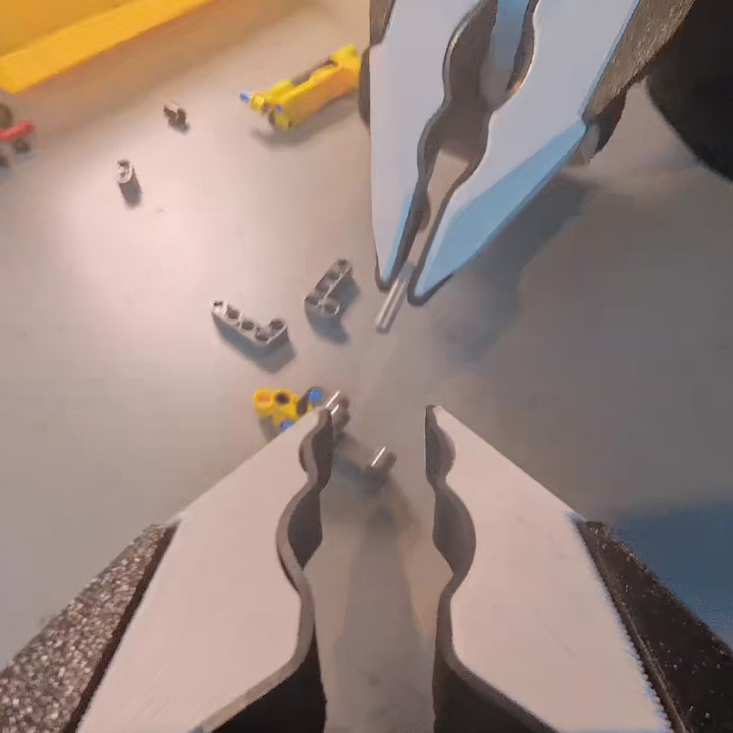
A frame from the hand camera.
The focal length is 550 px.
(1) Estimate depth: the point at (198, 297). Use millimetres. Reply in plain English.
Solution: From the viewpoint of this photo, the point at (198, 297) is 242 mm away.
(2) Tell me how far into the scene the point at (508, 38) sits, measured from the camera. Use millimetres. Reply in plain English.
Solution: The point at (508, 38) appears at a camera distance of 202 mm.
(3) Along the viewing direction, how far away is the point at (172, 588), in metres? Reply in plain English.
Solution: The point at (172, 588) sits 0.079 m from the camera.
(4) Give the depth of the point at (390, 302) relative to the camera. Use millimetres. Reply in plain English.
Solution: The point at (390, 302) lies at roughly 160 mm from the camera.
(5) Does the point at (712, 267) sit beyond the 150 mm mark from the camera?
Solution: yep
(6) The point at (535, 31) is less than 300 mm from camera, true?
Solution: yep
